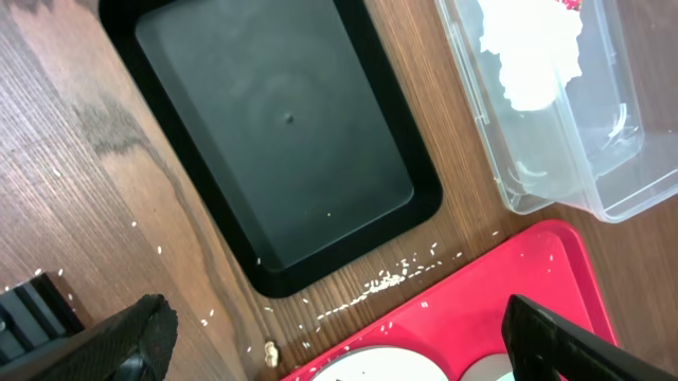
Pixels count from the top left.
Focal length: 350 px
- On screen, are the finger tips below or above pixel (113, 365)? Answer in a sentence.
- The finger tips appear above pixel (113, 365) in the 2D image.
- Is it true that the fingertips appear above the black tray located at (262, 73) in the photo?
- No.
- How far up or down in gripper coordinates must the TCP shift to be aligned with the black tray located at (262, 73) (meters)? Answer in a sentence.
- In the end effector's frame, the vertical correction needed to align with the black tray located at (262, 73) is 0.033 m up.
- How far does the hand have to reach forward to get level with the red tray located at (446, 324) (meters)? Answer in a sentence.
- The approach depth from the fingertips to the red tray located at (446, 324) is about 0.202 m.
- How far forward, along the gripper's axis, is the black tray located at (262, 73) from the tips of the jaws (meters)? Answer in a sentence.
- Depth-wise, along the approach, the black tray located at (262, 73) lies in front of the fingers by 0.247 m.
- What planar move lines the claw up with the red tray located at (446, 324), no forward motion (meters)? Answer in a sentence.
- To center the red tray located at (446, 324) on the tool axis, the gripper moves 0.117 m to the right and 0.223 m down.
